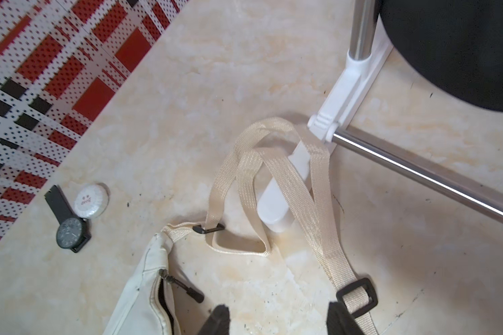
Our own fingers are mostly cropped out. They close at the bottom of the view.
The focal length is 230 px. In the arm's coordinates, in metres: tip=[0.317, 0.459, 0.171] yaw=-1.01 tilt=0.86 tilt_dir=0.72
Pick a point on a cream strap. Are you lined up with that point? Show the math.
Cream strap: pixel (313, 213)
Going straight down, the gripper lands at: (303, 305)
Gap right in the image ~ 0.015 m
Gap up in the image ~ 0.085 m
Image right, in the arm's axes = (cos(yaw), sin(yaw)) = (cos(-1.01), sin(-1.01)) = (0.532, -0.847)
Image up, in the arm's axes = (-sin(yaw), cos(yaw)) = (0.847, 0.532)
Move = gap right * image right + gap up * image up = 0.015 * (0.532, -0.847) + 0.085 * (0.847, 0.532) = (0.080, 0.033) m
Target = tip + move = (0.317, 0.459) + (0.080, 0.033) = (0.397, 0.492) m
Distance to move = sqrt(0.080**2 + 0.033**2) = 0.087 m
Lined up (within 0.02 m)? 0.087 >= 0.02, so no
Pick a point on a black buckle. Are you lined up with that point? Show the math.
Black buckle: pixel (198, 228)
Going straight down, the gripper lands at: (303, 305)
Gap right in the image ~ -0.107 m
Gap up in the image ~ 0.071 m
Image right, in the arm's axes = (cos(yaw), sin(yaw)) = (cos(-1.01), sin(-1.01)) = (0.532, -0.847)
Image up, in the arm's axes = (-sin(yaw), cos(yaw)) = (0.847, 0.532)
Move = gap right * image right + gap up * image up = -0.107 * (0.532, -0.847) + 0.071 * (0.847, 0.532) = (0.003, 0.128) m
Target = tip + move = (0.317, 0.459) + (0.003, 0.128) = (0.320, 0.587) m
Distance to move = sqrt(0.003**2 + 0.128**2) = 0.128 m
Lined up (within 0.02 m)? 0.128 >= 0.02, so no
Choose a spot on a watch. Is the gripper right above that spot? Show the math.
Watch: pixel (72, 235)
Going straight down, the gripper lands at: (303, 305)
Gap right in the image ~ -0.302 m
Gap up in the image ~ 0.075 m
Image right, in the arm's axes = (cos(yaw), sin(yaw)) = (cos(-1.01), sin(-1.01)) = (0.532, -0.847)
Image up, in the arm's axes = (-sin(yaw), cos(yaw)) = (0.847, 0.532)
Move = gap right * image right + gap up * image up = -0.302 * (0.532, -0.847) + 0.075 * (0.847, 0.532) = (-0.097, 0.296) m
Target = tip + move = (0.317, 0.459) + (-0.097, 0.296) = (0.220, 0.755) m
Distance to move = sqrt((-0.097)**2 + 0.296**2) = 0.311 m
Lined up (within 0.02 m)? 0.311 >= 0.02, so no
